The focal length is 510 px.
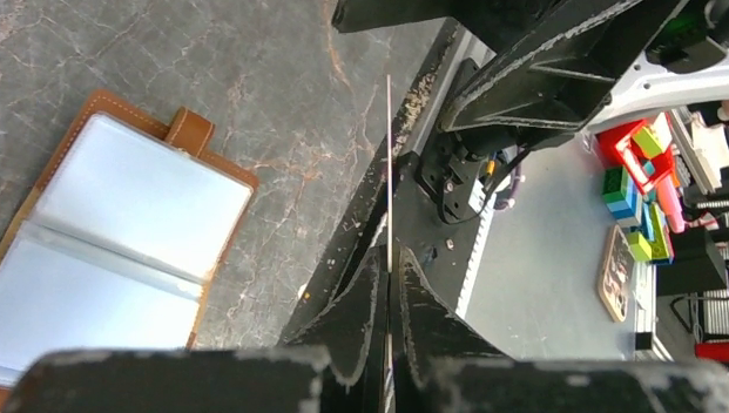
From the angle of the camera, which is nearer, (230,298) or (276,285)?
(230,298)

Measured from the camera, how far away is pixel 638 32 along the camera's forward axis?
0.182 metres

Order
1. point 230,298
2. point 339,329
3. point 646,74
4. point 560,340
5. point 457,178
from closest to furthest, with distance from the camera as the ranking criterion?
point 339,329 < point 230,298 < point 646,74 < point 457,178 < point 560,340

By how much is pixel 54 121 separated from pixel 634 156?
0.802 metres

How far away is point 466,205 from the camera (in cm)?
50.7

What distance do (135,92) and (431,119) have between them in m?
0.290

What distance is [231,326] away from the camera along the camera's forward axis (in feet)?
1.038

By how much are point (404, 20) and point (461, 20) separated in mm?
40

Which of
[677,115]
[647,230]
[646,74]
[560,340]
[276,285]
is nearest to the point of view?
[276,285]

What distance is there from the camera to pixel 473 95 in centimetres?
16.3

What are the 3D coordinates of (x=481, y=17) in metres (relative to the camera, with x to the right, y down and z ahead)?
(0.054, -0.088, 0.229)

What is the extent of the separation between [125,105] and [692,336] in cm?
437.7

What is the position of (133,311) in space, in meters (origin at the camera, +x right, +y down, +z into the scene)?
(-0.119, 0.054, 0.272)

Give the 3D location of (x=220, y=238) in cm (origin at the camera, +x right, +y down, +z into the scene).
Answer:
(-8.3, 1.9, 30.2)

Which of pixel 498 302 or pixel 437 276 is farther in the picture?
pixel 498 302

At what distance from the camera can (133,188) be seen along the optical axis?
0.269m

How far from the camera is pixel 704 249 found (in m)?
2.921

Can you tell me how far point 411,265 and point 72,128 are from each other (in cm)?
21.6

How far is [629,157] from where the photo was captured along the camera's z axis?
79.6 centimetres

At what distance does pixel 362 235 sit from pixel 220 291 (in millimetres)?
135

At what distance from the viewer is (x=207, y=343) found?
304 mm

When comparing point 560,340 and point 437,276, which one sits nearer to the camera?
point 437,276

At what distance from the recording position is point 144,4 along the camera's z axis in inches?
12.73
